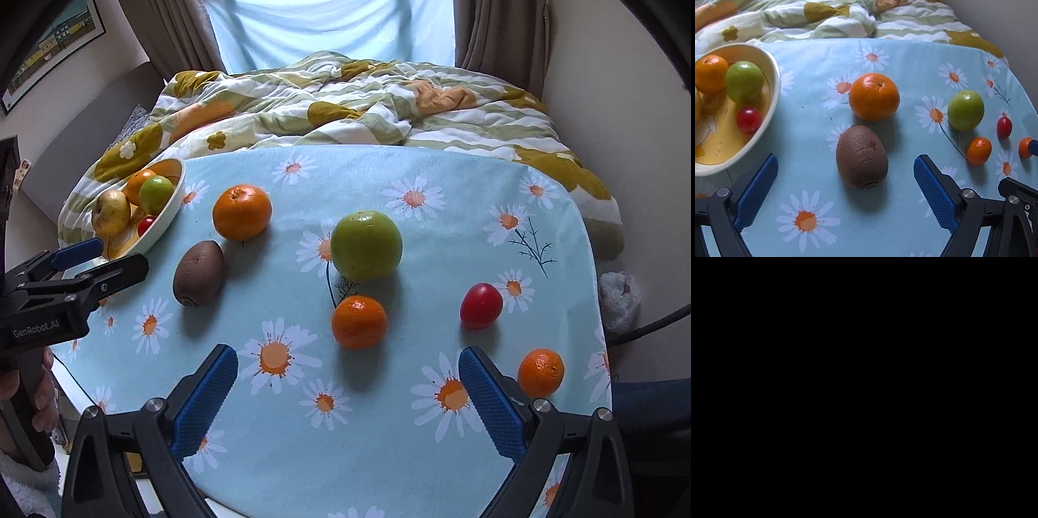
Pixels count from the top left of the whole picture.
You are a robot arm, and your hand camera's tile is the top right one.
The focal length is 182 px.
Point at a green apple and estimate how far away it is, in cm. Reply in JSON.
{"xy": [743, 81], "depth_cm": 17.9}
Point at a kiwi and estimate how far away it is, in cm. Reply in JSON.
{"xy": [861, 156], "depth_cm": 15.9}
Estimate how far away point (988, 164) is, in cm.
19.0
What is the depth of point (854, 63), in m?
0.269
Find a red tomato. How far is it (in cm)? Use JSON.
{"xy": [748, 119], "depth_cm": 17.4}
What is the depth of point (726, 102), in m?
0.210
